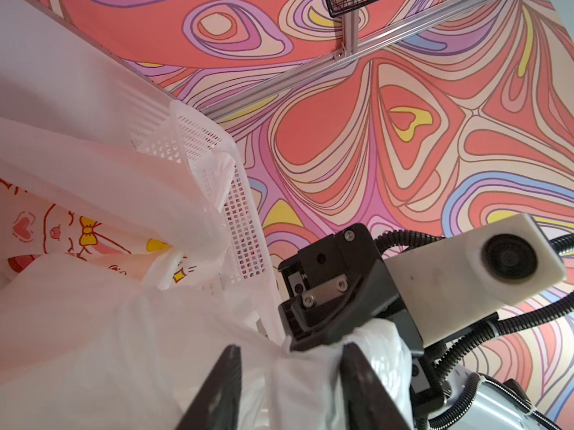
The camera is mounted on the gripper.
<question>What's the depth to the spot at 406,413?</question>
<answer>0.131 m</answer>
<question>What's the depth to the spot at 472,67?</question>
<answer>0.720 m</answer>
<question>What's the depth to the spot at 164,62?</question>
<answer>0.615 m</answer>
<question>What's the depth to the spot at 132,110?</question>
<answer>0.522 m</answer>
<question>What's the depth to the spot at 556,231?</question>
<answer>0.668 m</answer>
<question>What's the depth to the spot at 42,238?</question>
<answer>0.249 m</answer>
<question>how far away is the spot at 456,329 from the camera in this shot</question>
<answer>0.165 m</answer>
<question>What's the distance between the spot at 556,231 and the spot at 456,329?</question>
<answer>0.723 m</answer>
